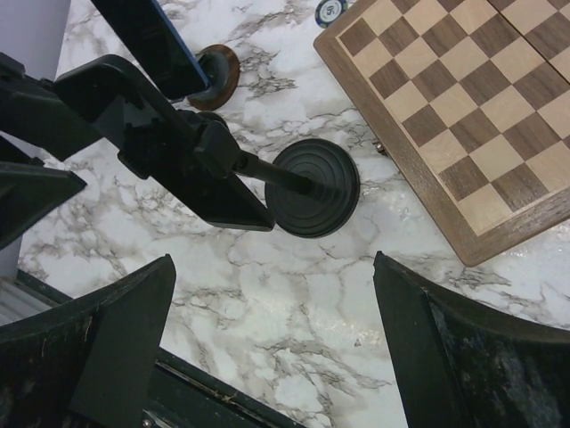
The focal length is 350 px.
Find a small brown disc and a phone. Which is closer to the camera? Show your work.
Small brown disc: at (220, 78), depth ≈ 46.5 cm
Phone: at (209, 191), depth ≈ 22.7 cm
Compare the depths: 22.7 < 46.5
Answer: phone
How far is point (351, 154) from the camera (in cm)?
38.3
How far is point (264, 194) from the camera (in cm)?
43.1
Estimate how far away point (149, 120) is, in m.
0.179
